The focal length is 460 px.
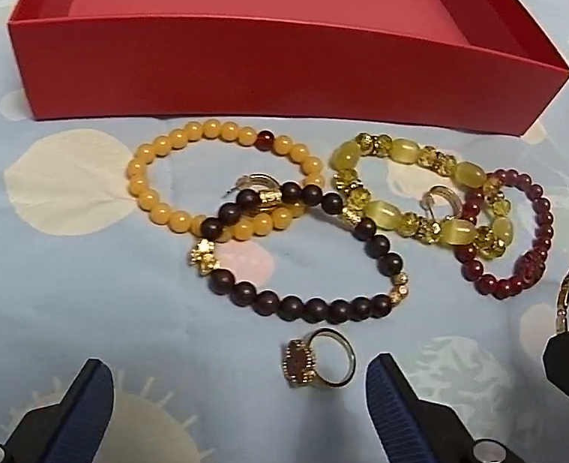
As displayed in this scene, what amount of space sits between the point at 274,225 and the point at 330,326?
4.1 centimetres

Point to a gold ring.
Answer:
(319,361)

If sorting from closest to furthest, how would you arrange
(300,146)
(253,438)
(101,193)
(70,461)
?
1. (70,461)
2. (253,438)
3. (101,193)
4. (300,146)

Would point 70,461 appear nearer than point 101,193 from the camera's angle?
Yes

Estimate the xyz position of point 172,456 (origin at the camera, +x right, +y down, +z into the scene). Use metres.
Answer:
(-0.032, 0.066, 0.121)

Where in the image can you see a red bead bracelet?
[529, 263]

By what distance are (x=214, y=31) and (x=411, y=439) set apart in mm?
136

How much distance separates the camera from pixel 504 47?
227 millimetres

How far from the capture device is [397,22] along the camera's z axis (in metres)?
0.252

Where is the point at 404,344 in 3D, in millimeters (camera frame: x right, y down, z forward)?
(42, 39, 154)

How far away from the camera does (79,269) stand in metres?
0.143

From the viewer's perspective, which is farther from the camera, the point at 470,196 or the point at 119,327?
the point at 470,196

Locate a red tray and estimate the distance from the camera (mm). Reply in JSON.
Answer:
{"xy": [282, 94], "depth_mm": 179}

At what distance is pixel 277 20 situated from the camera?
14.6 centimetres

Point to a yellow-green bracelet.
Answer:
(417, 203)

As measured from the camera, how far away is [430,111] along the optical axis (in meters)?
0.198

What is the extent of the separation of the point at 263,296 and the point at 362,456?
6.1 centimetres

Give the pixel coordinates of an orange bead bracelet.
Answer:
(162,196)

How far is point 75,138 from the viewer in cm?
16.7

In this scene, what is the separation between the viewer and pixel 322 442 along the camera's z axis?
132 mm

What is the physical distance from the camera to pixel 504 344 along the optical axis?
0.530 feet

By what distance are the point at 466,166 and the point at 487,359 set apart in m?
0.083

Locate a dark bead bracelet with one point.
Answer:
(312,305)
